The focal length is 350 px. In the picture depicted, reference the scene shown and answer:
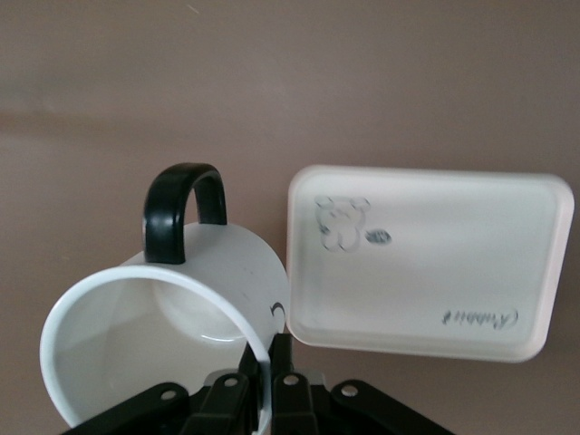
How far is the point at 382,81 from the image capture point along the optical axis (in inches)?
14.63

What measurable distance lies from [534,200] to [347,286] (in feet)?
0.742

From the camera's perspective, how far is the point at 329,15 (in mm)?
363

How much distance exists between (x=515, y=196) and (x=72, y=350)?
1.372ft

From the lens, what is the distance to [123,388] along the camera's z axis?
0.167 meters

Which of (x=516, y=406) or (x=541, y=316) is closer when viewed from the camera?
(x=541, y=316)

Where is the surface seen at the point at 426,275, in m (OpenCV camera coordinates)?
(0.157, 0.064, 0.411)

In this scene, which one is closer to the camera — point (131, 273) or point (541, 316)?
point (131, 273)

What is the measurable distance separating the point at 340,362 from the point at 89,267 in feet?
1.136

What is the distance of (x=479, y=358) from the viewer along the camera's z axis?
1.392ft

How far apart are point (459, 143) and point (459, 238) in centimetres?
10.6

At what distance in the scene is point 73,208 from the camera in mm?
437

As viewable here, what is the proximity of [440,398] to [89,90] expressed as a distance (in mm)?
570

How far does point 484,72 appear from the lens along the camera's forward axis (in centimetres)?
36.0

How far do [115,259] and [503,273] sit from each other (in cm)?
47.2

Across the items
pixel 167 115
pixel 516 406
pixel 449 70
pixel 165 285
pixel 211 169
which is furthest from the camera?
pixel 516 406

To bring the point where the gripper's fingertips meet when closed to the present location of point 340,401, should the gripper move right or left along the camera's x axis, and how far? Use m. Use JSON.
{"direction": "right", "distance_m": 0.025}

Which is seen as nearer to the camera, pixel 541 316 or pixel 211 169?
pixel 211 169

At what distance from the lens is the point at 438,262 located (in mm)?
406

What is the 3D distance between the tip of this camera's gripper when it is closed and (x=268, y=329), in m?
0.028

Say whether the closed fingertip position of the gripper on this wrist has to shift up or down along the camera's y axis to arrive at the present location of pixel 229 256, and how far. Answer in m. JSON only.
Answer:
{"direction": "up", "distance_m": 0.047}

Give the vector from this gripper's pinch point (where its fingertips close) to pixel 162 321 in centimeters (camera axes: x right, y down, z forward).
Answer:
(-6.3, -0.6, 3.4)

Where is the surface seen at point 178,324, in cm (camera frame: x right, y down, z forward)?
(-6.7, 6.1, 20.5)

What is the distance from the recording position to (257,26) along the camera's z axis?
372 mm

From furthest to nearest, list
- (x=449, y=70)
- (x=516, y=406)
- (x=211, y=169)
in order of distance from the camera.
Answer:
(x=516, y=406)
(x=449, y=70)
(x=211, y=169)

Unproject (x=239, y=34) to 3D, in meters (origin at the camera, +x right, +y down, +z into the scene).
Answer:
(-0.057, -0.201, 0.375)

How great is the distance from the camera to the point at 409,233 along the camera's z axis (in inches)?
15.83
